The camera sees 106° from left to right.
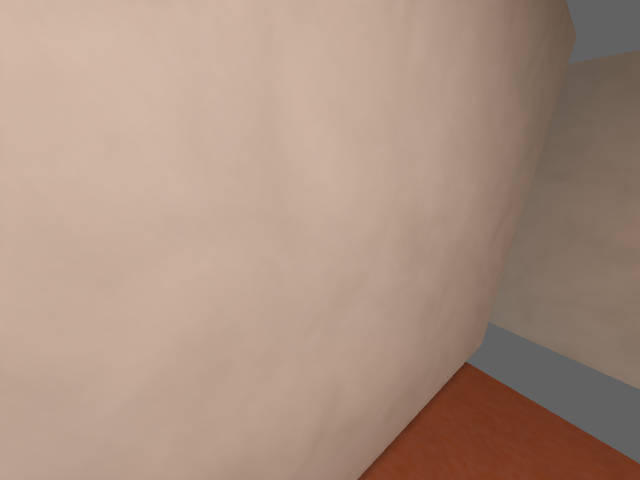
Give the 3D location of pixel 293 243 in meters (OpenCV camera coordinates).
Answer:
(-0.067, 0.009, 0.611)

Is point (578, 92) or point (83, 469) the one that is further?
point (578, 92)

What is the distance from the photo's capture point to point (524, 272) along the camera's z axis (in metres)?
2.517

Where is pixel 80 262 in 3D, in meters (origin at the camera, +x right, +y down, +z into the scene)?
(-0.362, 0.034, 0.366)

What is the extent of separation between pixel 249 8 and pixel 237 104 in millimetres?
156

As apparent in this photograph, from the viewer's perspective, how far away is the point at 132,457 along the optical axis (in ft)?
1.623

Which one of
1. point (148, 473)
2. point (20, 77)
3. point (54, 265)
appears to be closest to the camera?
point (20, 77)

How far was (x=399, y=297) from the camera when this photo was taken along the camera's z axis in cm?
105.1

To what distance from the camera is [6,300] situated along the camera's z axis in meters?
0.329

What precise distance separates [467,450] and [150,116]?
2.166 m

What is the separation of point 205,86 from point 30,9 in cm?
19.1

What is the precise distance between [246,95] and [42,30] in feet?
0.834

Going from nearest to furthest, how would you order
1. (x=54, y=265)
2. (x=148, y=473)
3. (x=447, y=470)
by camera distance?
(x=54, y=265) < (x=148, y=473) < (x=447, y=470)

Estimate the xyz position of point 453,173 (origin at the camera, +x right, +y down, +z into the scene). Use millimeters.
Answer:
(588, -293, 1067)

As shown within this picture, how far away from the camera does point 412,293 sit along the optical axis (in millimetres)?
1122

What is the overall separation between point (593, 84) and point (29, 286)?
11.269ft

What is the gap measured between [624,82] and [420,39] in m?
2.478

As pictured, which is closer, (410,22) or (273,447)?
(410,22)

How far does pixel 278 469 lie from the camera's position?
82.2 cm

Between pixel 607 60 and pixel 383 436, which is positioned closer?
pixel 383 436

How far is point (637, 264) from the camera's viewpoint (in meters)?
1.951

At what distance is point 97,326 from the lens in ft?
1.314

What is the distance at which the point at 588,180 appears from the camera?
2.098 m
